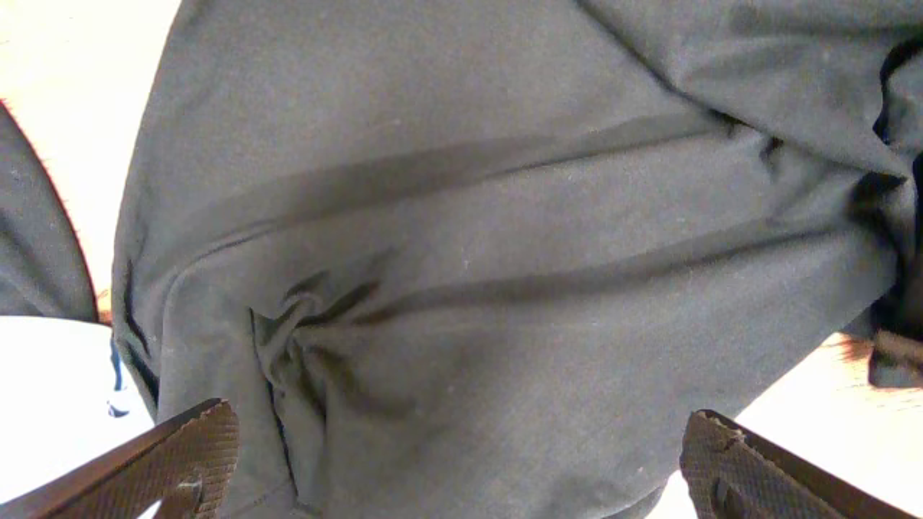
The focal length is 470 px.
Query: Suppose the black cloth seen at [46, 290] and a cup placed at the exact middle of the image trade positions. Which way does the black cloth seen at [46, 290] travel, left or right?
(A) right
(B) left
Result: (A) right
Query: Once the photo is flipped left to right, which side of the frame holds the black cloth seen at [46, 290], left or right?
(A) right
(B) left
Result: (A) right
